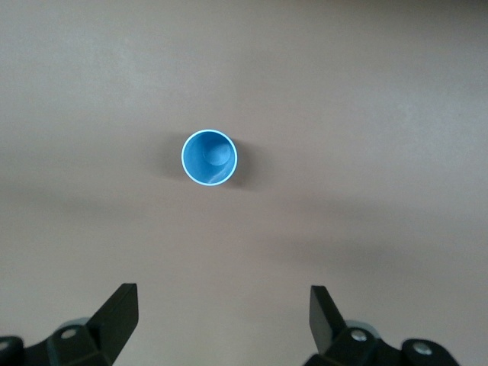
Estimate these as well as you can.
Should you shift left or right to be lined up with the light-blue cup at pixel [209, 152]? left
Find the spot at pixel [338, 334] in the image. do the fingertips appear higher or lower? higher
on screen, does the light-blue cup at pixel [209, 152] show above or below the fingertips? above
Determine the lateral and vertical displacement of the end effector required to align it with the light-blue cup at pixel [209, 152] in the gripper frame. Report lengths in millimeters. left by 50, up by 73
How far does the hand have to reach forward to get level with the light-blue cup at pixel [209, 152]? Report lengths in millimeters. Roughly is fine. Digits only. 363
